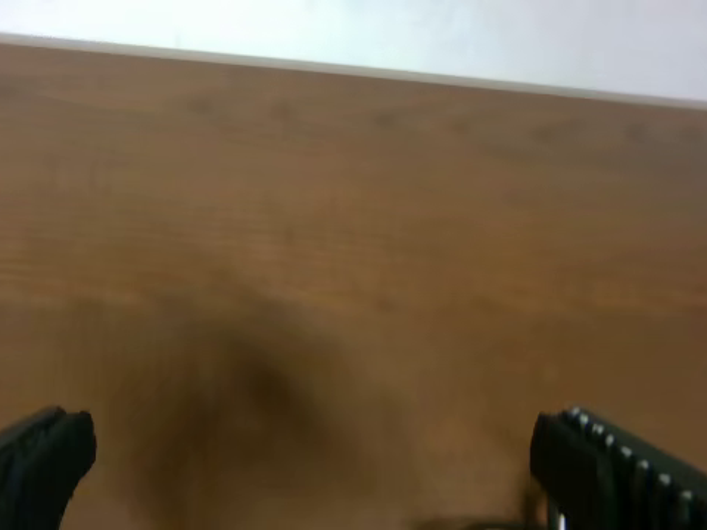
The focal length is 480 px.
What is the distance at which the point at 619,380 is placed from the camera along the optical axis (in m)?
0.379

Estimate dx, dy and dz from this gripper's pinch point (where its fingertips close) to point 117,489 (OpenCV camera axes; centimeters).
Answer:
(-12.4, 9.2, 16.2)

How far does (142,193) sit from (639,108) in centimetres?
64.8

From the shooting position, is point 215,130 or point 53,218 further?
point 215,130

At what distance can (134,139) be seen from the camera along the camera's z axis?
43.8cm

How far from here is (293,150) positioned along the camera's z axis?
473 millimetres

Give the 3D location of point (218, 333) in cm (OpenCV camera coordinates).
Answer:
(-9.5, 4.8, 33.1)

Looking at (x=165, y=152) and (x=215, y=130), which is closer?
(x=165, y=152)

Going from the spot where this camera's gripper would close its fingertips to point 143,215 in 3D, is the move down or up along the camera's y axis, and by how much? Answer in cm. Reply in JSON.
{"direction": "up", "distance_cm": 7.5}

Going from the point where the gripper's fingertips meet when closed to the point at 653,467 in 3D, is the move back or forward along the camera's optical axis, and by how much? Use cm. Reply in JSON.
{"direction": "back", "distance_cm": 2.2}

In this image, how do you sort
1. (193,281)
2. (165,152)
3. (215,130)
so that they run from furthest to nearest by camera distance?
(215,130) > (165,152) > (193,281)

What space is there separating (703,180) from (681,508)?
2.120 ft

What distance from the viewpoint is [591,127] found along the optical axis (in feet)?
2.014

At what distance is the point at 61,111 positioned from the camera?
44.2 centimetres

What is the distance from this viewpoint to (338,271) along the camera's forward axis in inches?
15.28

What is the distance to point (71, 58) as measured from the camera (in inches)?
19.59

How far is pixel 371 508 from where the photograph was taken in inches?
11.10

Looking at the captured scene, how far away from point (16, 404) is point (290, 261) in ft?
0.684

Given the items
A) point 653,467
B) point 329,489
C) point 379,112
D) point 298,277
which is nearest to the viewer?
point 653,467

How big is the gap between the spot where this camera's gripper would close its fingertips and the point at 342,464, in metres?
0.218

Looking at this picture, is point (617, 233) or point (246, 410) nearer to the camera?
point (246, 410)

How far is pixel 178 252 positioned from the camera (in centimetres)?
36.7

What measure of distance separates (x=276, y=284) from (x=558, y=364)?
0.735 feet

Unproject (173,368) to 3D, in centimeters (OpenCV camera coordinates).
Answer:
(-12.0, 6.9, 30.8)

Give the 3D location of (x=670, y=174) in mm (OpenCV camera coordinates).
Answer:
(368, -106, 582)

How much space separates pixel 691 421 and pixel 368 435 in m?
0.246

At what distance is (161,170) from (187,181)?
0.028 metres
